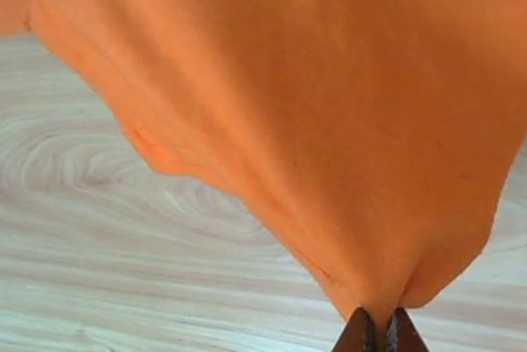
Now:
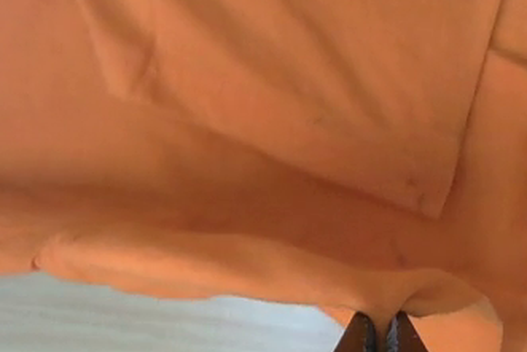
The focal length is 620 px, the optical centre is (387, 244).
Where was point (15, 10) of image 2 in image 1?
out of view
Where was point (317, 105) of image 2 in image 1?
out of view
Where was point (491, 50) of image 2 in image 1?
out of view
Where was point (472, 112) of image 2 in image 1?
out of view
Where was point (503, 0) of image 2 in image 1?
out of view
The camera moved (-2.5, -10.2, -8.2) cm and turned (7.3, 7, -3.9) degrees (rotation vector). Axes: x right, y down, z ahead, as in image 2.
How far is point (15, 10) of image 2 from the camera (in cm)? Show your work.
Match in image 1: out of view, so can't triangulate
Depth ≈ 25.6 cm
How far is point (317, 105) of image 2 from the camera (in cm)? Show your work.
Match in image 1: out of view, so can't triangulate
Depth ≈ 24.3 cm
